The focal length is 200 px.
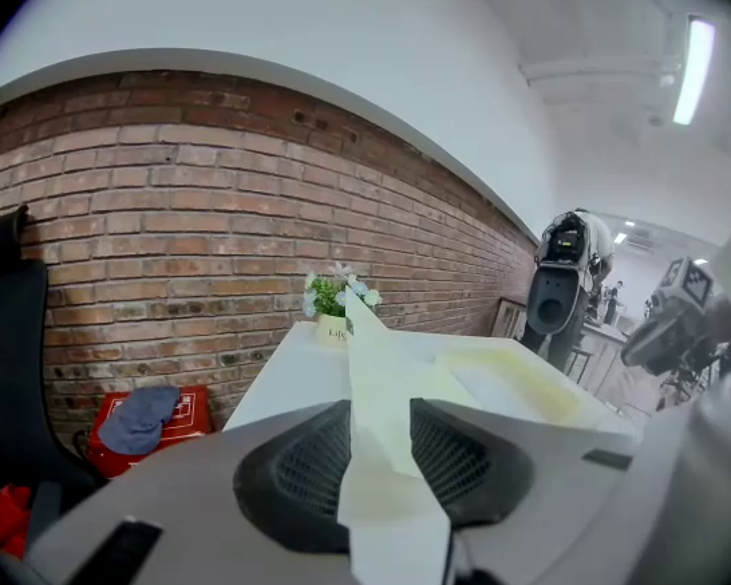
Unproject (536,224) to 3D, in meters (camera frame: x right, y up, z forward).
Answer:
(1.674, 0.703, 1.588)

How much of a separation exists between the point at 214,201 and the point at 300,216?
0.251 meters

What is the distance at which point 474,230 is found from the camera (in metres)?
1.185

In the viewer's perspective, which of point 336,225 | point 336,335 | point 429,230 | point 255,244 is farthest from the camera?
point 429,230

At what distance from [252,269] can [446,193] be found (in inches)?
37.48

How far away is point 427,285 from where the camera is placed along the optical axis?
1.039 meters

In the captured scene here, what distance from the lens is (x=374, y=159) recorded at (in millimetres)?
688

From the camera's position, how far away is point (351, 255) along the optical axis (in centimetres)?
74.1

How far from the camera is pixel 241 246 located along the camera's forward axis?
1.740ft

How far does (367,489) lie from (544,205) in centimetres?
271.8

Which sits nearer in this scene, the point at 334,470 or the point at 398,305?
the point at 334,470

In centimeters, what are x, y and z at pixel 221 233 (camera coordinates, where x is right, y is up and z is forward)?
(-39.8, 16.6, 49.0)

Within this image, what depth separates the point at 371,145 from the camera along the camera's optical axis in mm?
663

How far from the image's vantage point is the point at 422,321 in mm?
1095

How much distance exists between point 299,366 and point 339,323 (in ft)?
0.446

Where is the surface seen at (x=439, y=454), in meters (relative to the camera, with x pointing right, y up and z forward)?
(0.034, -0.076, 0.075)

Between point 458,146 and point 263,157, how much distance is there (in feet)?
2.481

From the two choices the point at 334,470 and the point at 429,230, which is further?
the point at 429,230

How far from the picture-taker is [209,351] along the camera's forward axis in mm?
529

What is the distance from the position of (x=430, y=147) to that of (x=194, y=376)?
1169 mm

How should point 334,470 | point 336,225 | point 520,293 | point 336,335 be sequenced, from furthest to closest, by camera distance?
point 520,293 > point 336,225 > point 336,335 > point 334,470

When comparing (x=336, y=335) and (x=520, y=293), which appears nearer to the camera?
(x=336, y=335)

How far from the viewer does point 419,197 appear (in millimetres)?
856
